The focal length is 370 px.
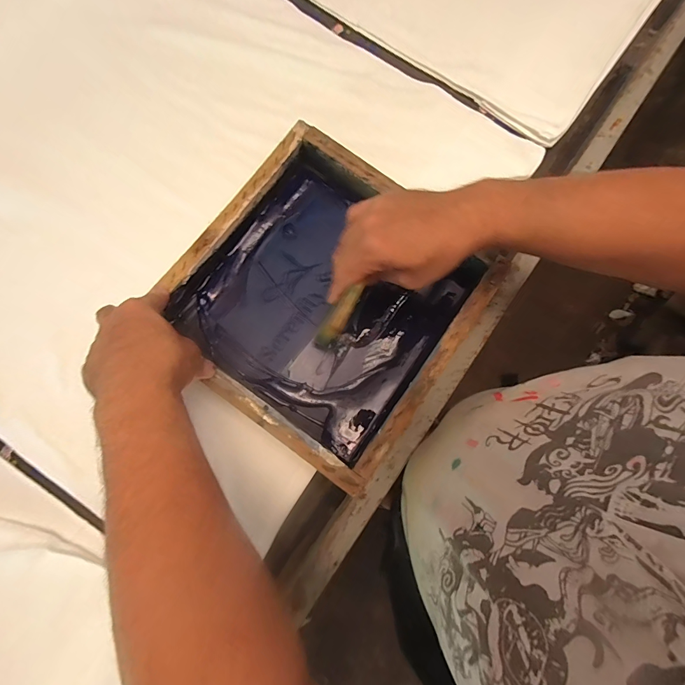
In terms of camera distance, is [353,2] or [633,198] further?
[353,2]

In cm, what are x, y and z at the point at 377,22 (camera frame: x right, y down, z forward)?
(5.3, -48.4, 55.8)

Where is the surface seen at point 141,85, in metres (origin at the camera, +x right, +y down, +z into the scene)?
(-0.276, -0.352, 0.506)

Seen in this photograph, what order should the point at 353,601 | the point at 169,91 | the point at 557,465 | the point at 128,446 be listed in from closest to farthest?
1. the point at 128,446
2. the point at 557,465
3. the point at 169,91
4. the point at 353,601

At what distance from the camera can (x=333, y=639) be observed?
50.69 inches

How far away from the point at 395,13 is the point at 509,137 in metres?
0.260

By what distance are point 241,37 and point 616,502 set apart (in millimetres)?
703

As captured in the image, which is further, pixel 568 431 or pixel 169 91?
pixel 169 91

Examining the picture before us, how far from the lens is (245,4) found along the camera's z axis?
54.9 centimetres

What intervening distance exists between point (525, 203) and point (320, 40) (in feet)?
1.487

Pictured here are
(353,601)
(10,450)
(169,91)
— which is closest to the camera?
(10,450)

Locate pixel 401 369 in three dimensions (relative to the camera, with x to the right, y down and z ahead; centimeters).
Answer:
(7.4, 3.4, 46.5)

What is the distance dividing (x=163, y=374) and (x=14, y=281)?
0.354m

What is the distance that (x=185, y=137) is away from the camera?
1.665ft

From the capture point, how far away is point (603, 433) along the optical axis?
264 millimetres

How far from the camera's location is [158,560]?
207mm

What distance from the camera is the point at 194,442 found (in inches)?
10.61

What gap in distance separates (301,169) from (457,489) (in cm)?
44.1

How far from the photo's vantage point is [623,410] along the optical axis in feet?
0.863

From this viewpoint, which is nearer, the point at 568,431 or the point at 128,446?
the point at 128,446

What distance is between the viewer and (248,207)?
45.9cm

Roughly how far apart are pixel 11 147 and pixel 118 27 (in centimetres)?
22.1

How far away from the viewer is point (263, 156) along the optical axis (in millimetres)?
520
